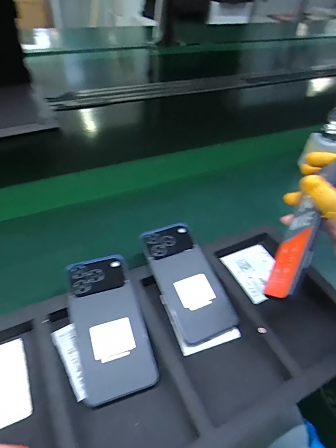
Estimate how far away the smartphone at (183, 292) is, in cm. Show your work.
Opposite edges: (158, 229), (213, 338)
True span parallel to the image plane ≈ 16.2 cm
Apparent span = √((213 - 158)² + (338 - 229)²) = 122 px
Focal length ≈ 300 px
Depth = focal length × true span / apparent span = 300 × 16.2 / 122 = 39.8 cm
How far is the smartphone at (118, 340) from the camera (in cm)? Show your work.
Opposite edges: (92, 259), (122, 397)
True span parallel to the image plane ≈ 16.4 cm
Apparent span = √((122 - 92)² + (397 - 259)²) = 141 px
Depth = focal length × true span / apparent span = 300 × 16.4 / 141 = 34.9 cm
